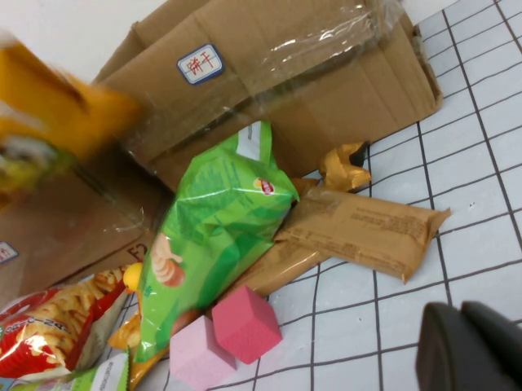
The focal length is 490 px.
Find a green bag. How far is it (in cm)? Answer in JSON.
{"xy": [234, 199], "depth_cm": 35.3}
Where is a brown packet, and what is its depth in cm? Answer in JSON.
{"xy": [381, 235], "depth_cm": 35.2}
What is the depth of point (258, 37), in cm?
37.2
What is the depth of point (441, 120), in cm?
42.9
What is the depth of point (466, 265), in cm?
32.3
